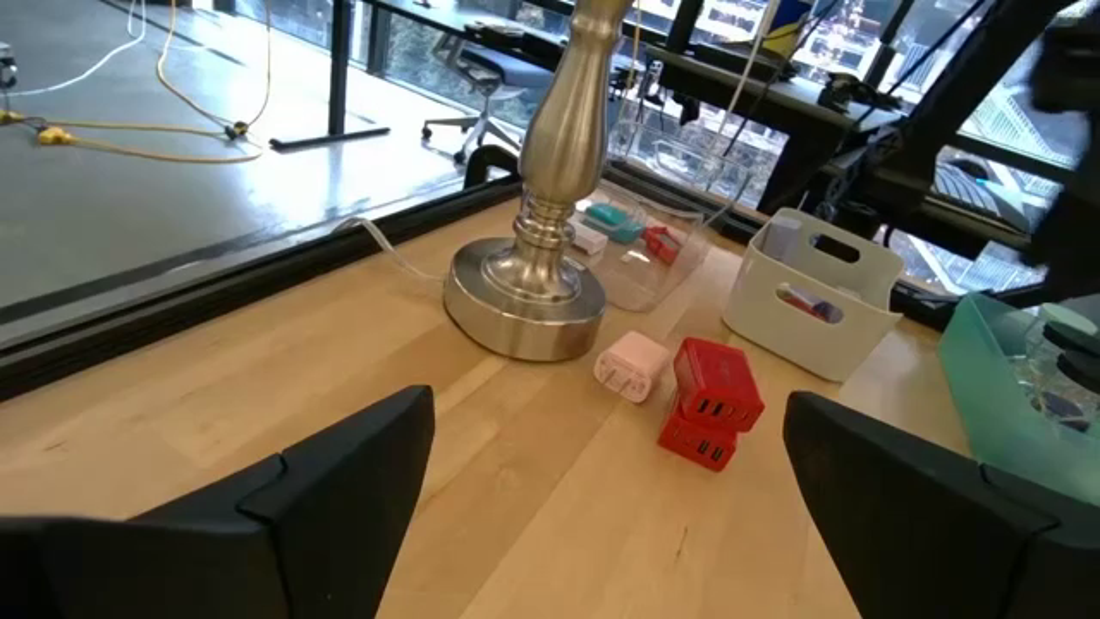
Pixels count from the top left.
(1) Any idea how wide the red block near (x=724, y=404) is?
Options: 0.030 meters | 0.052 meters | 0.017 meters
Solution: 0.052 meters
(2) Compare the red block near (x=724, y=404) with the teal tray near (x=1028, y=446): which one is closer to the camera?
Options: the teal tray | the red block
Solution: the red block
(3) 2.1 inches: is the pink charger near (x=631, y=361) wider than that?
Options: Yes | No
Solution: No
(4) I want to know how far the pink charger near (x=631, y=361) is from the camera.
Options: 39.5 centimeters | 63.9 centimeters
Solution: 39.5 centimeters
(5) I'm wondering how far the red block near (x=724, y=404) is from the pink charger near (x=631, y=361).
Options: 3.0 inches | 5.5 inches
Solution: 3.0 inches
